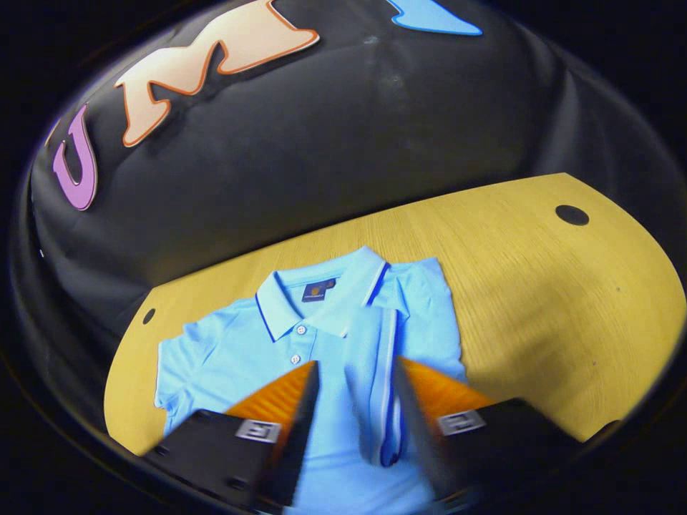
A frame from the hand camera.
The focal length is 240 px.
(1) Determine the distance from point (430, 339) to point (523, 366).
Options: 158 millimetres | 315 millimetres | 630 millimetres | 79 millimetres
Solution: 79 millimetres
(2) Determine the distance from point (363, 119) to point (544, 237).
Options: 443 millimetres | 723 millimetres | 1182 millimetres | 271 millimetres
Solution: 271 millimetres
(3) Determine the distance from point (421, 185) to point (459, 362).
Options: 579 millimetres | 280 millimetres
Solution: 280 millimetres
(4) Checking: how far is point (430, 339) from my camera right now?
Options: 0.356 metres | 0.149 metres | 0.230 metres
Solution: 0.149 metres
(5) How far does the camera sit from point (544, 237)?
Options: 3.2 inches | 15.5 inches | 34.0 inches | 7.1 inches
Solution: 7.1 inches
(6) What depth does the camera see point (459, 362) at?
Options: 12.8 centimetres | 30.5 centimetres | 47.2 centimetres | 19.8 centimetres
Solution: 12.8 centimetres
